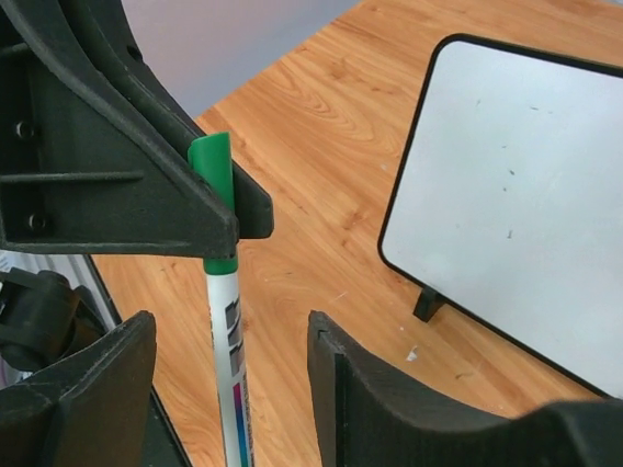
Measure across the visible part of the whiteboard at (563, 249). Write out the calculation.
Real span ≈ 20.9 cm
Edges: (541, 355), (602, 67)
Span in pixels = √((602 - 541)² + (355 - 67)²) = 294 px
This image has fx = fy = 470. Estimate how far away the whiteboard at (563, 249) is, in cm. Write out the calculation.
Distance from the camera = focal length × real span / span in pixels = 470 × 20.9 / 294 = 33.4 cm
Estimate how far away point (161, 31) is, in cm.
65.3
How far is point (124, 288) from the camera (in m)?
0.59
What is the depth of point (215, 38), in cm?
70.0
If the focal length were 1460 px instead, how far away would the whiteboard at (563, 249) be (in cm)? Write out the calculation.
Distance from the camera = focal length × real span / span in pixels = 1460 × 20.9 / 294 = 103.8 cm
